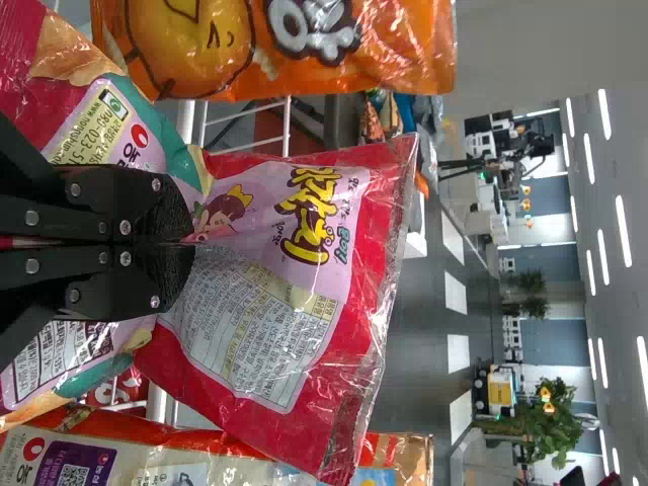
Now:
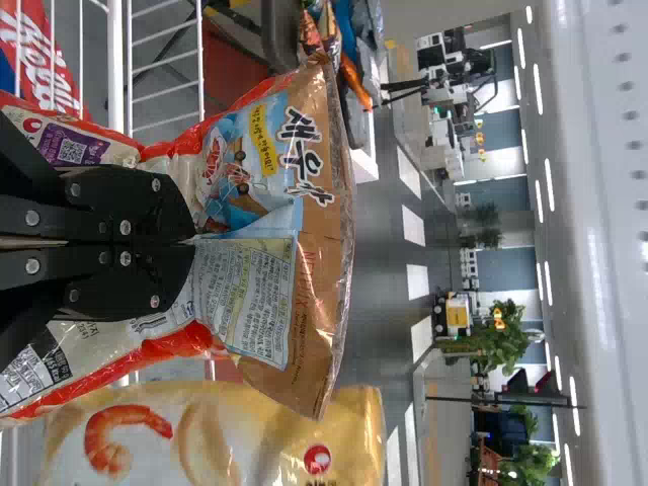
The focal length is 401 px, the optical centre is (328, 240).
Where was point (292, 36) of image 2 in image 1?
[354, 131]
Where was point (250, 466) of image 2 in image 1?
out of view
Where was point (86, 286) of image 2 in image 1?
on the gripper
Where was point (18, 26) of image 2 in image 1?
hidden
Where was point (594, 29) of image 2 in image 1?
out of view
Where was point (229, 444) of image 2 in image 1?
out of view
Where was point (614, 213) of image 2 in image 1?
out of view
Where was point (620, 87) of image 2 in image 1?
out of view
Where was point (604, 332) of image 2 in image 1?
out of view
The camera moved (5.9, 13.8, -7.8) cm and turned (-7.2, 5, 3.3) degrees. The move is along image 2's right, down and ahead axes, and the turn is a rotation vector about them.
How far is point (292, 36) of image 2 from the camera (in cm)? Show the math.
Match in image 1: (354, 131)
Lens distortion: small
Corrected for the turn = (354, 131) rotated by (7.2, -5, -3.3) degrees = (311, 74)
Shift in y = 74 - 36 = 38 px
Pixels from centre = 74 - 240 = -166 px
Depth = (focal length · move down - pixels from centre · move ahead) / shift = (401 · 13.8 - (-166) · (-7.8)) / 38 = (5533.8 - 1294.8) / 38 = 4239 / 38 = 111.6 cm
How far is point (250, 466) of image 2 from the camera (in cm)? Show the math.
Match in image 1: out of view, so can't triangulate
Estimated depth ≈ 23.4 cm
